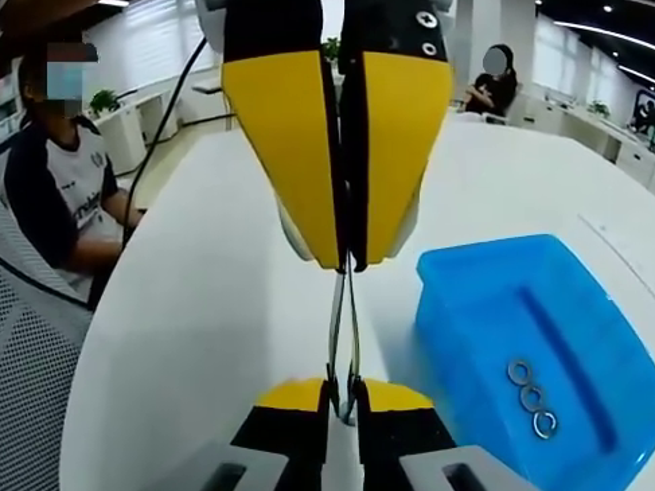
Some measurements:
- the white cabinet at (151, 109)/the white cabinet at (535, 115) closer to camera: The white cabinet at (535, 115).
